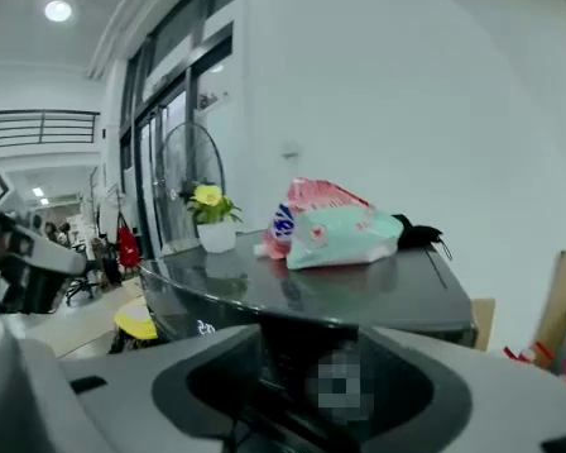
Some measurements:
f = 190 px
- Estimate depth: pixel (210, 344). Report lengths in centimeters. Digits only.
= 6.7
- Which is the far one, pixel (425, 303) or pixel (286, 190)?
= pixel (286, 190)
- Give me the depth of pixel (274, 74). Report lengths in centimeters. Digits only.
= 96.4
- distance camera pixel (456, 96)
Report lengths in centimeters. Digits only.
= 53.8
- What distance is pixel (219, 130) from the camera at, in centimeters? Digits only.
= 166.1
- Less than 300 cm from the camera: is that where pixel (209, 76) is?
= Yes
